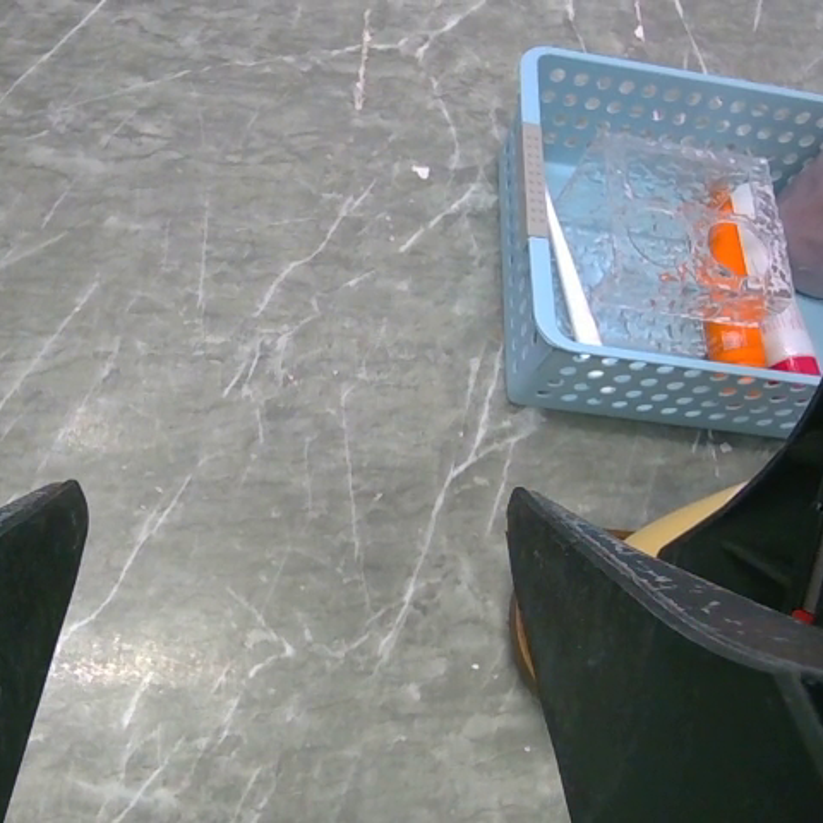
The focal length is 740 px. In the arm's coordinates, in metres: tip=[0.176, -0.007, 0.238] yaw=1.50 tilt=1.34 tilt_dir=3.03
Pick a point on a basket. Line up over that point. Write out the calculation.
Basket: at (630, 386)
Going straight down, the gripper lands at: (234, 658)
Gap right in the picture ≈ 0.199 m
Gap up in the picture ≈ 0.137 m
Picture right, in the arm's axes = (cos(yaw), sin(yaw)) = (cos(1.50), sin(1.50)) = (0.071, 0.997)
Picture up, in the arm's axes = (-sin(yaw), cos(yaw)) = (-0.997, 0.071)
Move = gap right · picture right + gap up · picture up = 0.199 · (0.071, 0.997) + 0.137 · (-0.997, 0.071) = (-0.122, 0.208) m
Goal = tip + move = (0.176, -0.007) + (-0.122, 0.208) = (0.054, 0.201) m
Distance to move = √((-0.122)² + 0.208²) = 0.241 m
Already lined up (within 0.02 m)? 0.241 ≥ 0.02, so no
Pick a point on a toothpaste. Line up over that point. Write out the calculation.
Toothpaste: at (722, 258)
Going straight down, the gripper lands at: (234, 658)
Gap right in the picture ≈ 0.261 m
Gap up in the picture ≈ 0.218 m
Picture right, in the arm's axes = (cos(yaw), sin(yaw)) = (cos(1.50), sin(1.50)) = (0.071, 0.997)
Picture up, in the arm's axes = (-sin(yaw), cos(yaw)) = (-0.997, 0.071)
Move = gap right · picture right + gap up · picture up = 0.261 · (0.071, 0.997) + 0.218 · (-0.997, 0.071) = (-0.199, 0.276) m
Goal = tip + move = (0.176, -0.007) + (-0.199, 0.276) = (-0.023, 0.269) m
Distance to move = √((-0.199)² + 0.276²) = 0.340 m
Already lined up (within 0.02 m)? 0.340 ≥ 0.02, so no
